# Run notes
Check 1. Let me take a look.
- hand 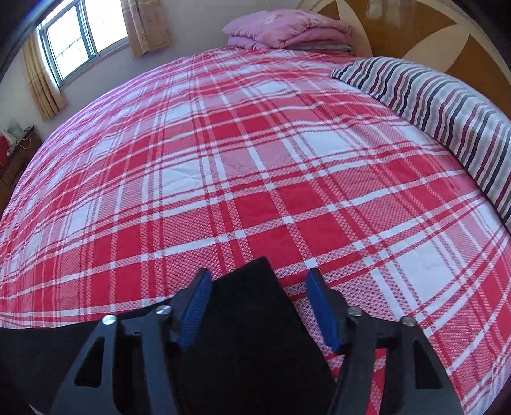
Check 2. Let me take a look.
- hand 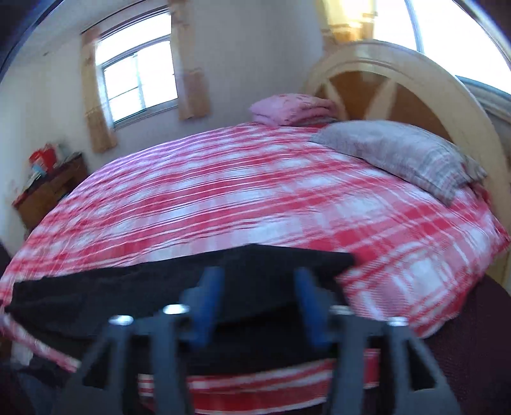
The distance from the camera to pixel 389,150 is 17 inches.
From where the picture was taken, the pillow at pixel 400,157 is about 15 inches away.
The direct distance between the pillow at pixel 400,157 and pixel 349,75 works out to 32 inches.
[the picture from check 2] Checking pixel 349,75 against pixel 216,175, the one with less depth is pixel 216,175.
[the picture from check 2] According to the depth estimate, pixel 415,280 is 6 inches from the camera.
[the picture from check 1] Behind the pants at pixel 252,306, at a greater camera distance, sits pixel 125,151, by 5 inches.
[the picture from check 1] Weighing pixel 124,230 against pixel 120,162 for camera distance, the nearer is pixel 124,230.
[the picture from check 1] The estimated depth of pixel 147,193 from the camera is 7 inches.
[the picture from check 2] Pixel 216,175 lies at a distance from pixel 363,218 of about 18 inches.
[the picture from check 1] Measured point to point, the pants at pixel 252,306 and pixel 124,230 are 6 inches apart.
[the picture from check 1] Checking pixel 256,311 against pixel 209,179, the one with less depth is pixel 256,311.
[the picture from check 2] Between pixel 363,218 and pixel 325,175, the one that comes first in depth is pixel 363,218.
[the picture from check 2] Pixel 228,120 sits 84 inches from the camera.
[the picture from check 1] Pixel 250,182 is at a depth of 7 inches.
